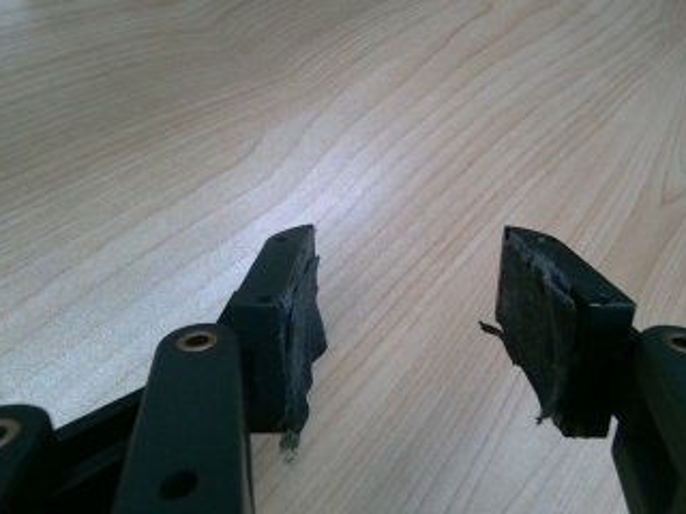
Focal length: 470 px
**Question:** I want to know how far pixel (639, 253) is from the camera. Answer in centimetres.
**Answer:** around 19.3 centimetres

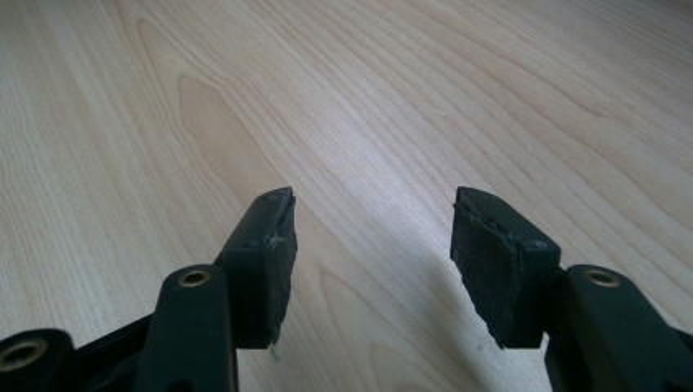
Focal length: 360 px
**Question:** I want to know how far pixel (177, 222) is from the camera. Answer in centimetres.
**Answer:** around 14.6 centimetres

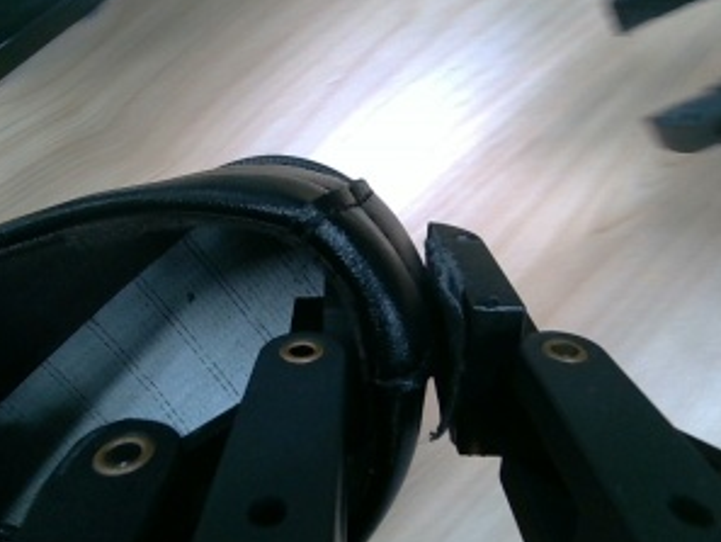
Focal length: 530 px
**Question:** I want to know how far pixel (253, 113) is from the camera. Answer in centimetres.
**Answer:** around 22.8 centimetres

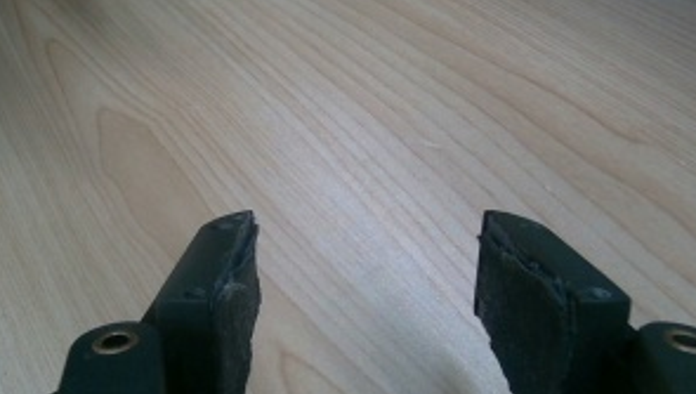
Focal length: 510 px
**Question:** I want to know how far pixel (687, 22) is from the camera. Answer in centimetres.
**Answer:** around 19.5 centimetres

